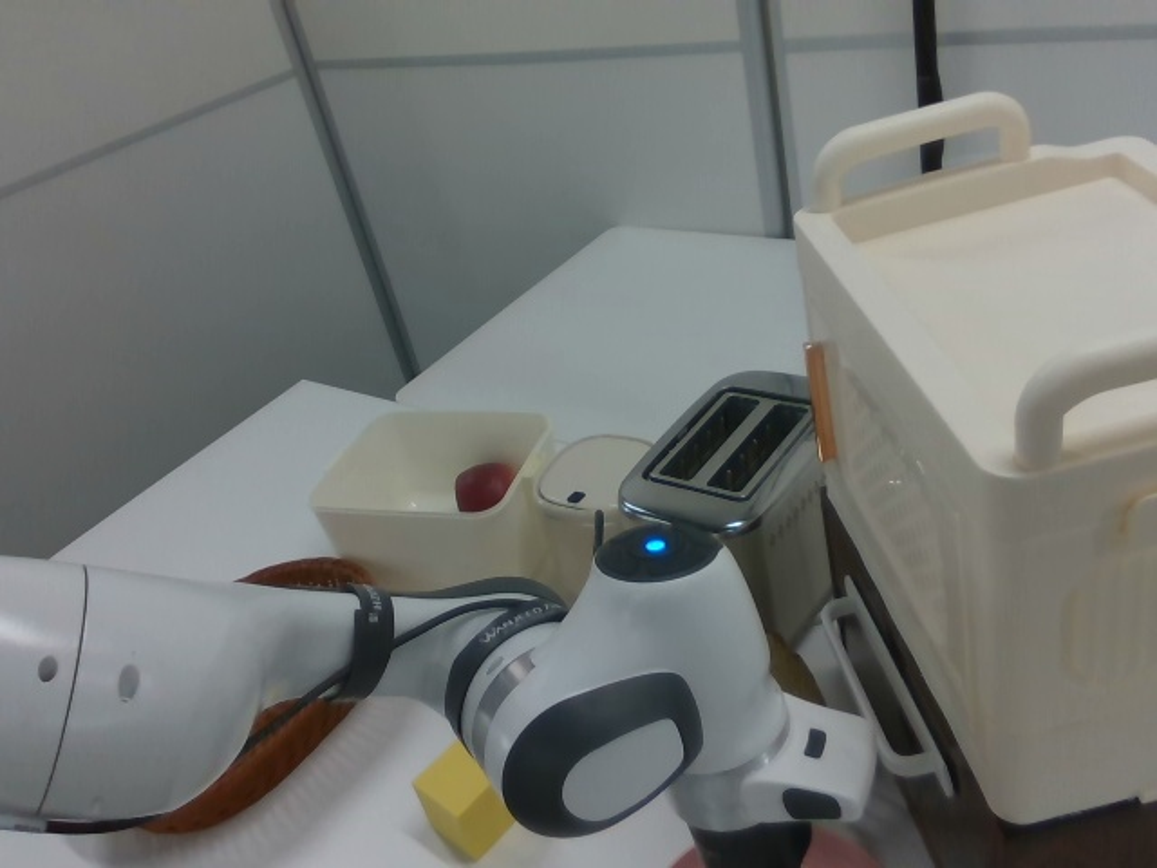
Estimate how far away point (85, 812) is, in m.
0.457
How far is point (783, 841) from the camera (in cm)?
66.0
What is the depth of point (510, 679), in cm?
59.2
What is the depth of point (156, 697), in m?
0.453
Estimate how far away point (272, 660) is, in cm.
53.1
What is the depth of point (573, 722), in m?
0.560
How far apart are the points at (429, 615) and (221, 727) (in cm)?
18.4
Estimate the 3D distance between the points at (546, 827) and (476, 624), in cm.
12.5
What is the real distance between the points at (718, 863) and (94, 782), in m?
0.380
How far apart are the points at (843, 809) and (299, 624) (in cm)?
31.7
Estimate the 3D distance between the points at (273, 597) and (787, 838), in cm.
33.8
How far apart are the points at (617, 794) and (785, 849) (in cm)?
15.3
